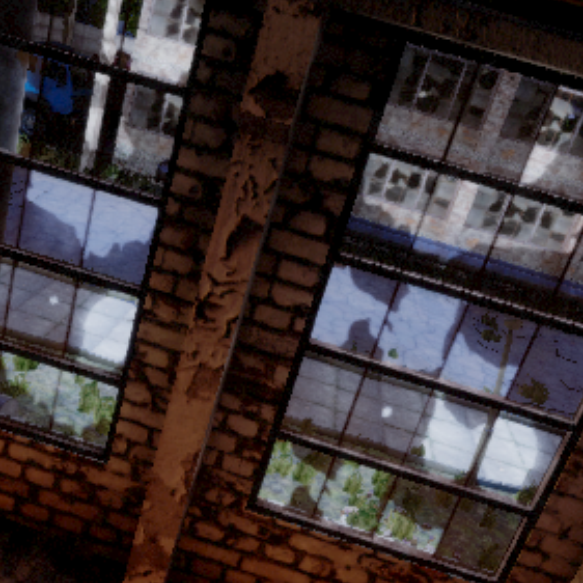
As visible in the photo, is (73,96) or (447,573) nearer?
(447,573)

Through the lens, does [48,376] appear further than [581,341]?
No

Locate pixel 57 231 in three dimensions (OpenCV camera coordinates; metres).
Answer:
(-6.69, -1.71, 18.43)

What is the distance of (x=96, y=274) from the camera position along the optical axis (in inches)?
262

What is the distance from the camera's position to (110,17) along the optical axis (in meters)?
22.9

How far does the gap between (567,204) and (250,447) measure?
3917 millimetres

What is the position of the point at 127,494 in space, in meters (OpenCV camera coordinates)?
(-1.87, 2.29, 7.43)

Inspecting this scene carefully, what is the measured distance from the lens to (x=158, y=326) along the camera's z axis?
6.72m

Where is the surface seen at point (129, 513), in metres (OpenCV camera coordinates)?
(-1.87, 2.53, 7.52)

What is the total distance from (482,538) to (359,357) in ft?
20.3

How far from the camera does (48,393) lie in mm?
11293

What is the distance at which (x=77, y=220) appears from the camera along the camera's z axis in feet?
64.7

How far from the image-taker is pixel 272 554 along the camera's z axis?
24.6ft

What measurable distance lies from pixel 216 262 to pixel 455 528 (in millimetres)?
7769

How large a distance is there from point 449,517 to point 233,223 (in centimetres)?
806

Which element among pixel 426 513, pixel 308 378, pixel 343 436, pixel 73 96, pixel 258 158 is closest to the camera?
pixel 258 158

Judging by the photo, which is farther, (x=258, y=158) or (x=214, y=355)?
(x=214, y=355)

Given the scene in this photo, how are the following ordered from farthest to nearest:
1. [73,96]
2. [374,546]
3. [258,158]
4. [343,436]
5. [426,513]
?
[73,96] > [343,436] > [426,513] > [374,546] > [258,158]

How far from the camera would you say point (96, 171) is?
24.7m

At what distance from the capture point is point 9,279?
48.7ft

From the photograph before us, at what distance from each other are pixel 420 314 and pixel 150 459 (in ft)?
48.0

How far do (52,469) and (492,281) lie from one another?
1923 centimetres

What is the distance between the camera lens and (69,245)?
17707mm
